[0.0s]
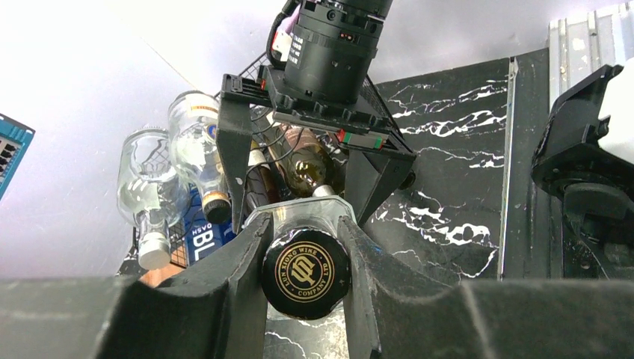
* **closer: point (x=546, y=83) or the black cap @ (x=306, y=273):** black cap @ (x=306, y=273)
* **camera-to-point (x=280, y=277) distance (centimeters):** 10.4
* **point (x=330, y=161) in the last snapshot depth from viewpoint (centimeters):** 45.9
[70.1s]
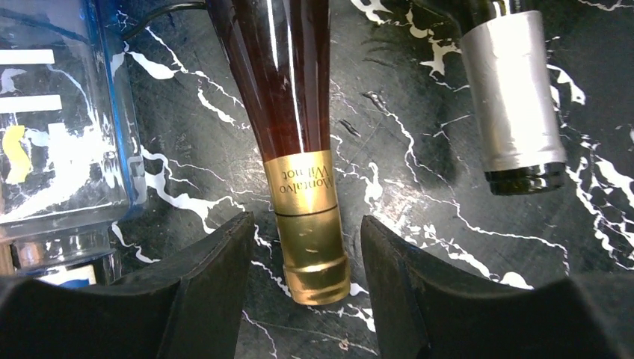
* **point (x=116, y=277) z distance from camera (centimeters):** 13.2
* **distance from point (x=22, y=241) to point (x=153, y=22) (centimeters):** 13.0
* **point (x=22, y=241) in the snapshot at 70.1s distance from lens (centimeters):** 11.0
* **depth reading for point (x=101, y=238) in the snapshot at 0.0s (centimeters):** 67.0
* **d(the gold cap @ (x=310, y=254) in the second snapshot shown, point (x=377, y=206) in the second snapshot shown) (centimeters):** 6.6
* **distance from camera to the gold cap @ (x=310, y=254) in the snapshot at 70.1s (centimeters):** 13.0
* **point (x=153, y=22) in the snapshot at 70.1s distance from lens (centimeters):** 17.9
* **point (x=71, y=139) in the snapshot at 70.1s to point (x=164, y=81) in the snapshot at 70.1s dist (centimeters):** 8.3
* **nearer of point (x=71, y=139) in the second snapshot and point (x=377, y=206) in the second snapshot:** point (x=71, y=139) in the second snapshot
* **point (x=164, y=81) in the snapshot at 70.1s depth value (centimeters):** 17.9
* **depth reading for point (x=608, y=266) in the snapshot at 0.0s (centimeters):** 27.3
